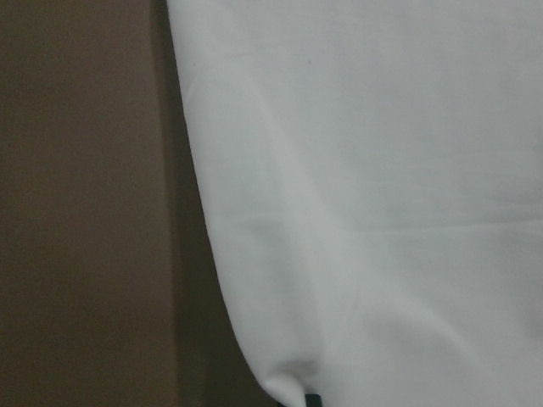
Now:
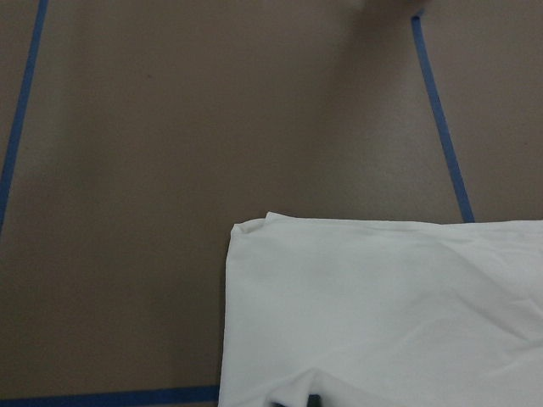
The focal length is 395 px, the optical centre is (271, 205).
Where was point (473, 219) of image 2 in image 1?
out of view
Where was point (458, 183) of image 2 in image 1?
out of view
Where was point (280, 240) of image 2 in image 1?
out of view
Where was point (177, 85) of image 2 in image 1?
out of view
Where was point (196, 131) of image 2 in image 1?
out of view
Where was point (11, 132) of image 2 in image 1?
out of view
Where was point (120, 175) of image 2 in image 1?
out of view
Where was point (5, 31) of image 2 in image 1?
out of view
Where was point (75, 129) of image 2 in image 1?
out of view
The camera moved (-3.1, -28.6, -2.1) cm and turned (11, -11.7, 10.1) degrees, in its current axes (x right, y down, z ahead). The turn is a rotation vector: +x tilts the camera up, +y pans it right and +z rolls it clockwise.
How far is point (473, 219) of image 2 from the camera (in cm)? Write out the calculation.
In image 1: out of view, so can't triangulate
Depth ≈ 33.5 cm
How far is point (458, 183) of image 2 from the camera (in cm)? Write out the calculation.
In image 1: out of view, so can't triangulate
Depth ≈ 34.8 cm
